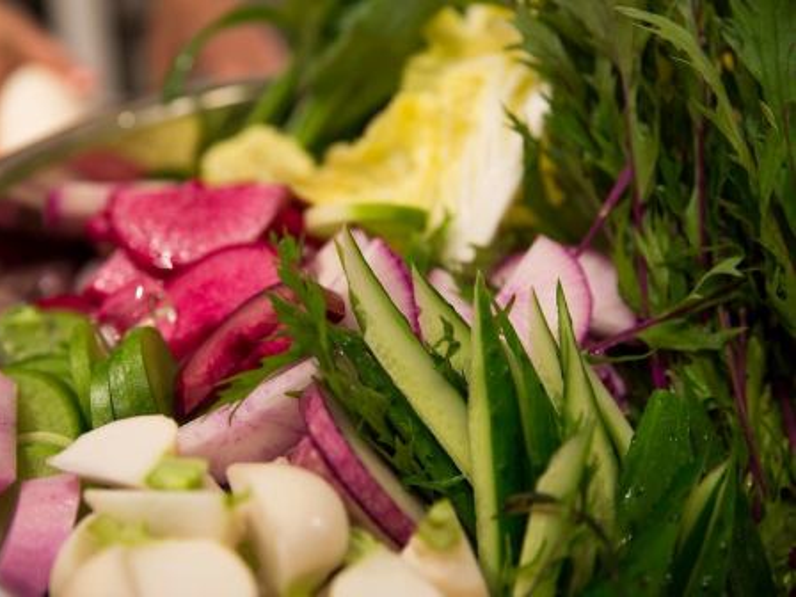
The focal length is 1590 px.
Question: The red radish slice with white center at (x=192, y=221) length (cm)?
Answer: ~7 centimeters.

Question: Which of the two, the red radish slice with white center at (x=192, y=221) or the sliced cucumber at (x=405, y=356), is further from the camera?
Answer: The red radish slice with white center.

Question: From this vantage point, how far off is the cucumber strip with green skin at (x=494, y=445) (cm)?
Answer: ~46 centimeters.

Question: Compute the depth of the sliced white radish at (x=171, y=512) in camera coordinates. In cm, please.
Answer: ~44 centimeters.

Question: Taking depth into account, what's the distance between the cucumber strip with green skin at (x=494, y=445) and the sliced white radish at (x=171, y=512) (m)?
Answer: ~0.09 meters.

